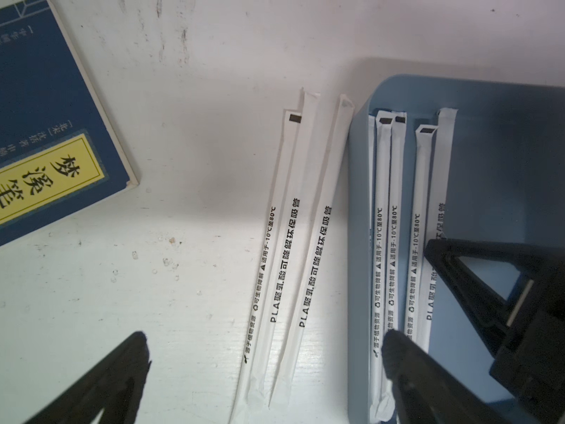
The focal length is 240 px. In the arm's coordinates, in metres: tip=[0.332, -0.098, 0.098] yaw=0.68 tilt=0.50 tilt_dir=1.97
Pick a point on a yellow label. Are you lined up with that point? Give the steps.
Yellow label: pixel (4, 195)
Spot straight below the gripper: (255, 281)
Offset right in the picture ~ -0.161 m
Offset up in the picture ~ 0.061 m
Picture right, in the arm's axes = (cos(yaw), sin(yaw)) = (cos(0.68), sin(0.68)) = (0.778, 0.629)
Picture up, in the arm's axes = (-sin(yaw), cos(yaw)) = (-0.629, 0.778)
Move = offset right * picture right + offset up * picture up = -0.161 * (0.778, 0.629) + 0.061 * (-0.629, 0.778) = (-0.164, -0.054) m
Goal = tip + move = (0.332, -0.098) + (-0.164, -0.054) = (0.168, -0.152) m
Distance to move = sqrt((-0.164)**2 + (-0.054)**2) = 0.173 m
Lined up (within 0.02 m)? 0.173 >= 0.02, so no
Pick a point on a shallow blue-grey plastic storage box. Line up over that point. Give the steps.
Shallow blue-grey plastic storage box: pixel (521, 184)
Spot straight below the gripper: (255, 281)
Offset right in the picture ~ 0.241 m
Offset up in the picture ~ 0.070 m
Picture right, in the arm's axes = (cos(yaw), sin(yaw)) = (cos(0.68), sin(0.68)) = (0.778, 0.629)
Picture up, in the arm's axes = (-sin(yaw), cos(yaw)) = (-0.629, 0.778)
Move = offset right * picture right + offset up * picture up = 0.241 * (0.778, 0.629) + 0.070 * (-0.629, 0.778) = (0.143, 0.206) m
Goal = tip + move = (0.332, -0.098) + (0.143, 0.206) = (0.475, 0.108) m
Distance to move = sqrt(0.143**2 + 0.206**2) = 0.251 m
Lined up before moving (within 0.02 m)? 0.251 >= 0.02, so no
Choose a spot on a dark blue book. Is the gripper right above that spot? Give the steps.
Dark blue book: pixel (32, 159)
Spot straight below the gripper: (255, 281)
Offset right in the picture ~ -0.144 m
Offset up in the picture ~ 0.082 m
Picture right, in the arm's axes = (cos(yaw), sin(yaw)) = (cos(0.68), sin(0.68)) = (0.778, 0.629)
Picture up, in the arm's axes = (-sin(yaw), cos(yaw)) = (-0.629, 0.778)
Move = offset right * picture right + offset up * picture up = -0.144 * (0.778, 0.629) + 0.082 * (-0.629, 0.778) = (-0.164, -0.027) m
Goal = tip + move = (0.332, -0.098) + (-0.164, -0.027) = (0.168, -0.125) m
Distance to move = sqrt((-0.164)**2 + (-0.027)**2) = 0.166 m
Lined up (within 0.02 m)? 0.166 >= 0.02, so no
